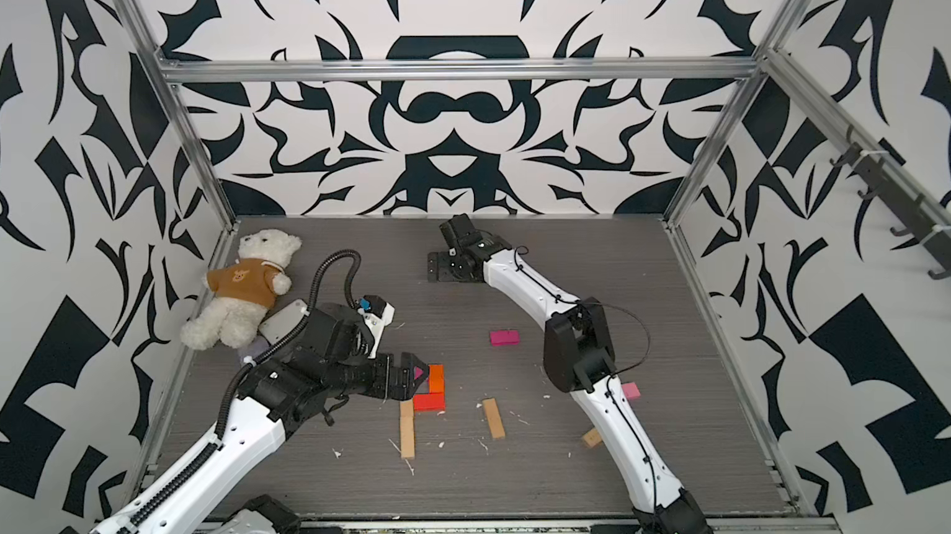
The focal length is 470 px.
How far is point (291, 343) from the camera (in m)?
0.598
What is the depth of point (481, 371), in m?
0.965
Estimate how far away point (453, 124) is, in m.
1.074
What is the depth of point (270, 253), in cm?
104.6
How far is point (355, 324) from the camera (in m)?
0.602
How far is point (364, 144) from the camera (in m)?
1.104
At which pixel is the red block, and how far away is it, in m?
(433, 401), 0.913 m
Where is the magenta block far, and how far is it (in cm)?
(499, 337), 100.0 cm
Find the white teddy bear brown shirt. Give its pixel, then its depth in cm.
(244, 290), 99.6 cm
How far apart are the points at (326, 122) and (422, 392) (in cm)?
62.8
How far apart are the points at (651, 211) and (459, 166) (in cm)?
55.7
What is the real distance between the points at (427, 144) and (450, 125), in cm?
7.3
